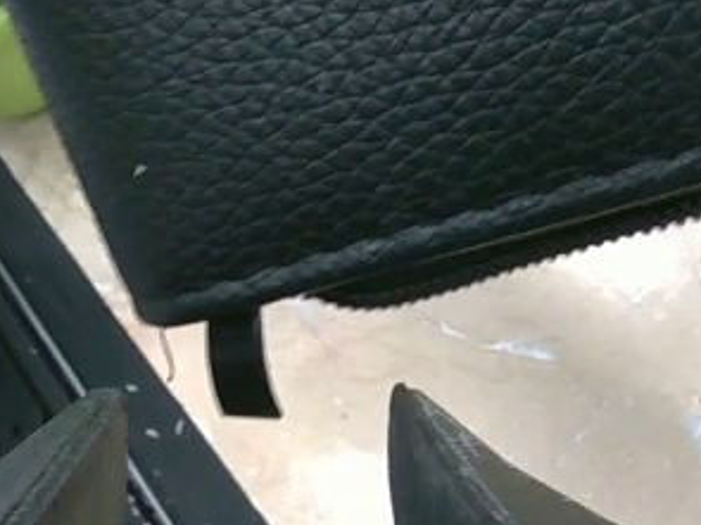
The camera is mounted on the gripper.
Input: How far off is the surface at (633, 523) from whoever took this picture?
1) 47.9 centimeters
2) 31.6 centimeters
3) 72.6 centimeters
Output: 2
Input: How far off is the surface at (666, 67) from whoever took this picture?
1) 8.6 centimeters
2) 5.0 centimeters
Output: 1
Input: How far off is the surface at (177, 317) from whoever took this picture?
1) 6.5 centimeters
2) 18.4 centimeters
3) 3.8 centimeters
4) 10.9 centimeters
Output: 4
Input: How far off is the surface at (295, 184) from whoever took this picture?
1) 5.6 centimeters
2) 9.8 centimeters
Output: 2
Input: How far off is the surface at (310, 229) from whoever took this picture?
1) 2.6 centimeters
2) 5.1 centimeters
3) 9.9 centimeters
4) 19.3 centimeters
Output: 3
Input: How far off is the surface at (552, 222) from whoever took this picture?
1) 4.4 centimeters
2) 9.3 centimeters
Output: 2
